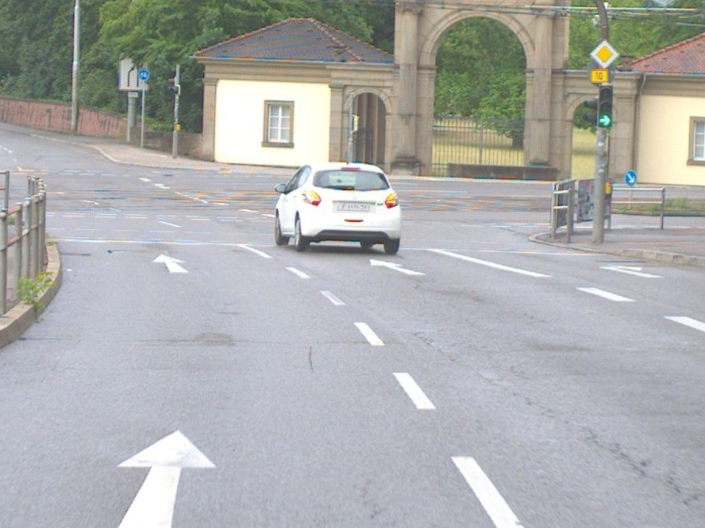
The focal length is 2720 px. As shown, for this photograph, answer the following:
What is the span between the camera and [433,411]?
692 inches

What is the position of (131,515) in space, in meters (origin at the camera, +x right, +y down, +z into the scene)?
(-0.99, 1.12, 12.18)

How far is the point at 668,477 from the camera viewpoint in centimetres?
1410

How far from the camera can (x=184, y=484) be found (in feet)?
43.6

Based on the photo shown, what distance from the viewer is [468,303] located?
3036 centimetres

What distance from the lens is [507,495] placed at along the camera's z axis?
42.8 ft

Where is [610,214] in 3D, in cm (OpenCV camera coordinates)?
(559, -108, 5921)

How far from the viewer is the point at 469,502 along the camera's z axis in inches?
502

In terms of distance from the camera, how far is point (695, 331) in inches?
1030

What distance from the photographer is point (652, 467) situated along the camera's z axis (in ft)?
47.1

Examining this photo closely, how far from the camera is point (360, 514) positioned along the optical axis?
1220 centimetres

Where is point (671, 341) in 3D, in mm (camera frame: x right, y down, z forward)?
(2883, 695, 24725)
